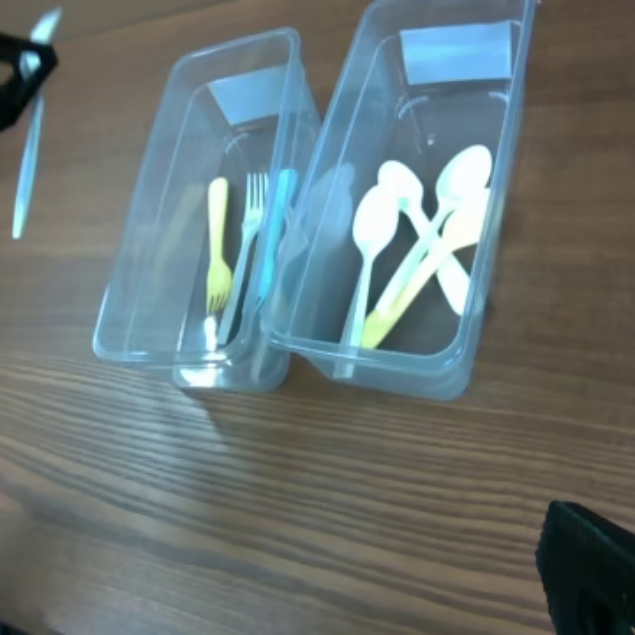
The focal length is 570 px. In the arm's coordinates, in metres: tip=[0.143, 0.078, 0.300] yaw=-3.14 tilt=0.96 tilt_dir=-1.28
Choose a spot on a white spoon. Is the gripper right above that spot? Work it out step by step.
White spoon: pixel (397, 177)
Spot straight below the gripper: (450, 588)
Error right in the picture ≈ 0.001 m
Error up in the picture ≈ 0.317 m
Picture right, in the arm's axes = (cos(yaw), sin(yaw)) = (cos(-3.14), sin(-3.14)) = (-1.000, -0.002)
Picture up, in the arm's axes = (-sin(yaw), cos(yaw)) = (0.002, -1.000)
Move = error right · picture right + error up · picture up = 0.001 · (-1.000, -0.002) + 0.317 · (0.002, -1.000) = (0.000, -0.317) m
Goal = tip + move = (0.143, 0.078) + (0.000, -0.317) = (0.143, -0.239) m
Length of the move = √(0.000² + (-0.317)²) = 0.317 m
Lined up (within 0.02 m)? 0.317 ≥ 0.02, so no
